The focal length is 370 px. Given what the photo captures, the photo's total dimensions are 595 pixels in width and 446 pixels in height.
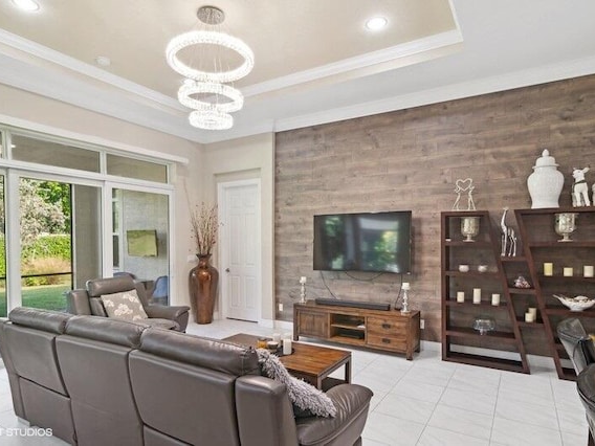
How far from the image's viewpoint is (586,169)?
11.8 feet

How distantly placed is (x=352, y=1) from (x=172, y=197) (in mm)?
3974

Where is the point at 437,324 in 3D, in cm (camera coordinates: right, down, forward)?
(167, 121, 446)

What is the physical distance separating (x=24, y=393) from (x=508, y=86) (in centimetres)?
519

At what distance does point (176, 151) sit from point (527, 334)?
5.34 meters

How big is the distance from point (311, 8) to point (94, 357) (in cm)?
305

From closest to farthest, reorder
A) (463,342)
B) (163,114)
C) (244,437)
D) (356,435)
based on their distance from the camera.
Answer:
(244,437)
(356,435)
(463,342)
(163,114)

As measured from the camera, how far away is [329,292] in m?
5.20

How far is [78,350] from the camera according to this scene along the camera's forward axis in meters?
2.13

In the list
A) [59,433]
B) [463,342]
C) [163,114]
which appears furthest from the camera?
[163,114]

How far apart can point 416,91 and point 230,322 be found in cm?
434

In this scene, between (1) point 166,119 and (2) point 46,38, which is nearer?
(2) point 46,38

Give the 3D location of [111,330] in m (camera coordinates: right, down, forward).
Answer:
(-1.02, 0.59, 2.05)

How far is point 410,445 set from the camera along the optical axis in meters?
2.50

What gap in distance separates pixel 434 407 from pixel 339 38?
344 centimetres

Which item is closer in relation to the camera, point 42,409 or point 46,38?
point 42,409

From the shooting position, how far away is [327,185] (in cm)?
527

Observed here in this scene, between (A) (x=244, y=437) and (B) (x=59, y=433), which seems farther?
(B) (x=59, y=433)

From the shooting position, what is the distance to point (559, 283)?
3.83m

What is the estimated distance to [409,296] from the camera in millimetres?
4621

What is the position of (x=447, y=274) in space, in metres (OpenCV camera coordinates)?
(1.67, 0.58, 4.15)

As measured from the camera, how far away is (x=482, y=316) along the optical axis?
4186mm

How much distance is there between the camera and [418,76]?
13.4 ft
